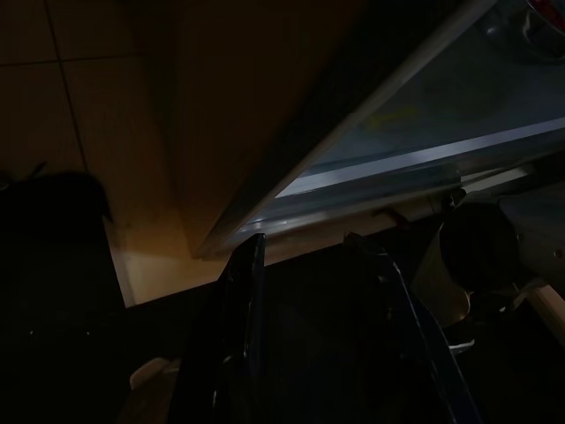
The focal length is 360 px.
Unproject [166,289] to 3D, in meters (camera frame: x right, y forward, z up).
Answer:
(-0.191, 0.576, -0.125)

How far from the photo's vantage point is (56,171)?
22.83 inches

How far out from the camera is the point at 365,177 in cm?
34.0

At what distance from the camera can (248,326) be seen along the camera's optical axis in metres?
0.07

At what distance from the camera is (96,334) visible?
1.731ft

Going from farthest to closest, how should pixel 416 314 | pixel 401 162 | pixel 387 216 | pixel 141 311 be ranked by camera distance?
pixel 387 216
pixel 141 311
pixel 401 162
pixel 416 314

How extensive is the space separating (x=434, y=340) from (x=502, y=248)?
25.5cm

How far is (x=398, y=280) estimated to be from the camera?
82mm

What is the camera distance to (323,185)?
317 millimetres

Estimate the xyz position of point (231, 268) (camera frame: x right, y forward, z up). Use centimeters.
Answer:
(-1.3, 8.8, -1.4)

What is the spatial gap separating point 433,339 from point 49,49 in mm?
791

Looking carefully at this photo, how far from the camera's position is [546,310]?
64.5 cm

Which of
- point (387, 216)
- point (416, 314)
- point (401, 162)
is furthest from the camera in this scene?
point (387, 216)

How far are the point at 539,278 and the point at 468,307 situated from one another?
2.43 inches

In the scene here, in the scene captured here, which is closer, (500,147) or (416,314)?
(416,314)

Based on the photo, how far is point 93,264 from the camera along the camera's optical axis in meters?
0.56

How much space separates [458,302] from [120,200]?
0.52 metres

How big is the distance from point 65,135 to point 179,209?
0.741 feet

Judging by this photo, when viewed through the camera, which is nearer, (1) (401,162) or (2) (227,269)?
(2) (227,269)

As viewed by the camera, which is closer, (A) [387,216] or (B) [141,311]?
(B) [141,311]

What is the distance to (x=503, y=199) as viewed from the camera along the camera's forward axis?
29.7 centimetres

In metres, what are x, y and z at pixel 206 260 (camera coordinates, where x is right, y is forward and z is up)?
(-0.133, 0.604, -0.082)

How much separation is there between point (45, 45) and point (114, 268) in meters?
0.42
